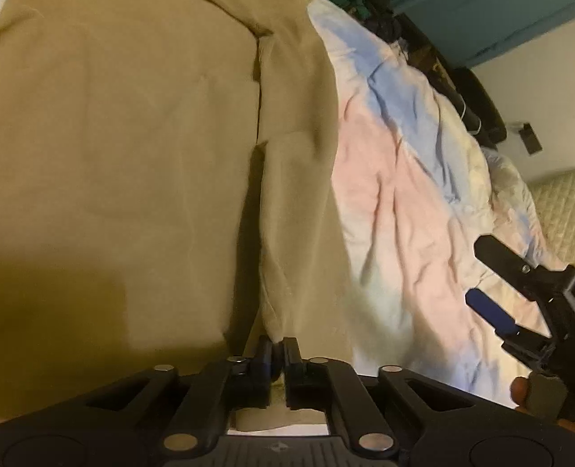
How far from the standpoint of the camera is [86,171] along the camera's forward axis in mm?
128

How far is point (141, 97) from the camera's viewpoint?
158 millimetres

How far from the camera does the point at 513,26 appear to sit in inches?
55.99

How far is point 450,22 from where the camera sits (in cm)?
153.4

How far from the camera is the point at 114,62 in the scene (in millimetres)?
150

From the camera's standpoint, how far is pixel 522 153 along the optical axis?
134.7 cm

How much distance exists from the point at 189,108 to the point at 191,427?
0.170 m

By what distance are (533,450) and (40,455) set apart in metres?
0.099

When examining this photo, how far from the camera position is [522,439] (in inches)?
1.86

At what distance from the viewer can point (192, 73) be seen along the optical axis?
187mm

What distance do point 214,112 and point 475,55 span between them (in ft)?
7.278

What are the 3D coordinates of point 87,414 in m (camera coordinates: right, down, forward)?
(-0.045, 0.039, 0.056)

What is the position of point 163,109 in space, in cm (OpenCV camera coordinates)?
(-6.7, -7.0, 16.7)

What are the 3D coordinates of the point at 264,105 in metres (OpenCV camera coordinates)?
(-0.016, -0.089, 0.218)

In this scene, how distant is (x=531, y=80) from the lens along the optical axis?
1342mm
